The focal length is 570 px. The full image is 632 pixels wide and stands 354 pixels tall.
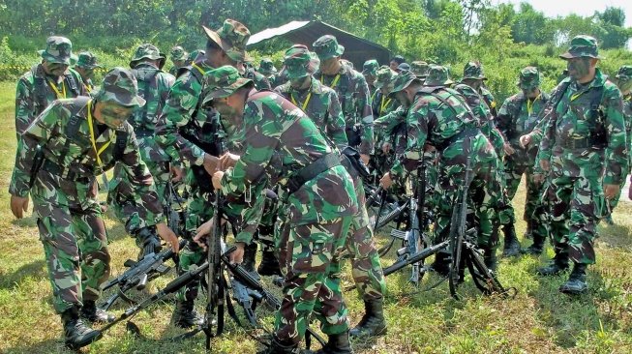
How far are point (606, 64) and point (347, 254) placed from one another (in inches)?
1246

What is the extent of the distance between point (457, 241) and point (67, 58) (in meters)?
4.56

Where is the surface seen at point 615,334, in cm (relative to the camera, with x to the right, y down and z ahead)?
(236, 124, 446)

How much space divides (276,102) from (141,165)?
1522mm

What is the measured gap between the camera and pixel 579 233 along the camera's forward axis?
536 cm

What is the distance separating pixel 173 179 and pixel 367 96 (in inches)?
103

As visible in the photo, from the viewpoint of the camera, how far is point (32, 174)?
4.14 metres

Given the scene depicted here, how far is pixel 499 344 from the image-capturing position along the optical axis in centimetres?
435

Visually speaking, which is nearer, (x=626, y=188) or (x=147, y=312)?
(x=147, y=312)

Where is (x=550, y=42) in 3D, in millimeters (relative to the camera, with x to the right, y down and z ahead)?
(19353, -11156, 46750)

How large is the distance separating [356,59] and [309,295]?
21.0 m

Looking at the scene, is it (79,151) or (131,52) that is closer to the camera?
(79,151)

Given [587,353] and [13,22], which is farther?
[13,22]

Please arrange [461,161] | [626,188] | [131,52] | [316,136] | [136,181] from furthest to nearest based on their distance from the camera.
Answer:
[131,52] > [626,188] > [461,161] > [136,181] > [316,136]

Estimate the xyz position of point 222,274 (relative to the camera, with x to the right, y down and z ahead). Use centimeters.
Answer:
(-68, 70, 407)

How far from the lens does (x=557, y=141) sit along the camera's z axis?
226 inches

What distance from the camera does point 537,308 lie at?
16.9 ft

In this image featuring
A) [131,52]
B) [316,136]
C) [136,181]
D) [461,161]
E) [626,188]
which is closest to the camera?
[316,136]

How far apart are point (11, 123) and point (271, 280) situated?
13.4 meters

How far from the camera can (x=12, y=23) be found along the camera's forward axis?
108ft

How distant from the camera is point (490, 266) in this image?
5906 mm

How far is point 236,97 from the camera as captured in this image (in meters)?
3.67

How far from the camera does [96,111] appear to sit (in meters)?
4.05
